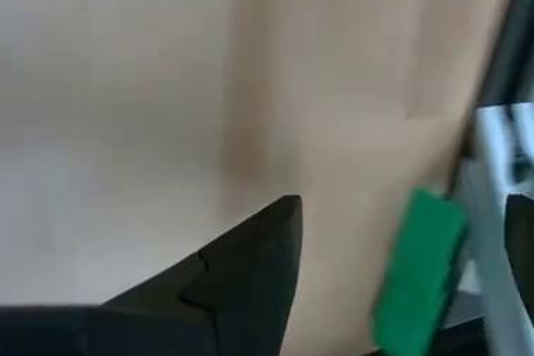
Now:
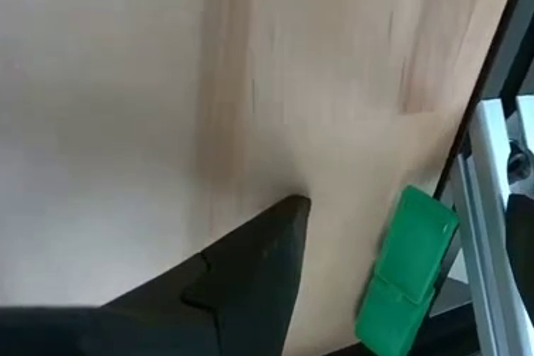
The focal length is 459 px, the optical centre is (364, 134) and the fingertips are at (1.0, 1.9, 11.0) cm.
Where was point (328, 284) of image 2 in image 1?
[341, 285]
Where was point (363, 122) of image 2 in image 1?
[373, 126]
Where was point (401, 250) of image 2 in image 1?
[412, 250]
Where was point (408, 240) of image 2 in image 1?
[418, 241]
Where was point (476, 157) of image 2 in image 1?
[479, 160]
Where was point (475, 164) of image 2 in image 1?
[478, 168]
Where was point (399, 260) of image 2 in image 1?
[410, 260]
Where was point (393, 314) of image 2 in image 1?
[406, 314]
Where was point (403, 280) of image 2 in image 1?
[414, 279]
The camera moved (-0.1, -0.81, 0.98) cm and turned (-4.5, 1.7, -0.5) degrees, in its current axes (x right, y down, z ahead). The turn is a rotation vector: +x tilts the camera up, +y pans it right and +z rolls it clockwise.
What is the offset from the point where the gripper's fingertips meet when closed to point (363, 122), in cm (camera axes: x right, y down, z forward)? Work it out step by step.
In image 1: (373, 126)
Lens distortion: small
Corrected for the turn = (373, 126) rotated by (4.5, -1.7, 0.5) degrees = (360, 90)
Shift in y = 90 − 122 = -32 px
Pixels from centre = 90 − 134 = -44 px
Depth = (focal length × move down − pixels from centre × move ahead) ÷ shift = (459 × (-0.81) − (-44) × 0.98) ÷ (-32) = (-371.79 − (-43.12)) ÷ (-32) = -328.67 ÷ (-32) = 10.3 cm
Right of the camera = (x − centre x) × depth ÷ focal length = (363 − 364) × 10.3 ÷ 459 = 0.0 cm
Down from the camera = (y − centre y) × depth ÷ focal length = (122 − 134) × 10.3 ÷ 459 = -0.3 cm
Offset = (right, down, depth) − fingertips = (0.0, -0.3, 10.3) − (1.0, 1.9, 11.0) = (-1.0, -2.2, -0.7) cm
Between the fingers? no
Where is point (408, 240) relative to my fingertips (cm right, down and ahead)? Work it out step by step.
In image 1: (418, 241)
Lens distortion: small
Corrected for the turn = (418, 241) rotated by (4.5, -1.7, 0.5) degrees = (403, 204)
Shift in y = 204 − 240 = -36 px
Pixels from centre = 204 − 134 = 70 px
Depth = (focal length × move down − pixels from centre × move ahead) ÷ shift = (459 × (-0.81) − 70 × 0.98) ÷ (-36) = (-371.79 − 68.6) ÷ (-36) = -440.39 ÷ (-36) = 12.2 cm
Right of the camera = (x − centre x) × depth ÷ focal length = (408 − 364) × 12.2 ÷ 459 = 1.2 cm
Down from the camera = (y − centre y) × depth ÷ focal length = (240 − 134) × 12.2 ÷ 459 = 2.8 cm
Offset = (right, down, depth) − fingertips = (1.2, 2.8, 12.2) − (1.0, 1.9, 11.0) = (0.2, 0.9, 1.2) cm
Between the fingers? maybe
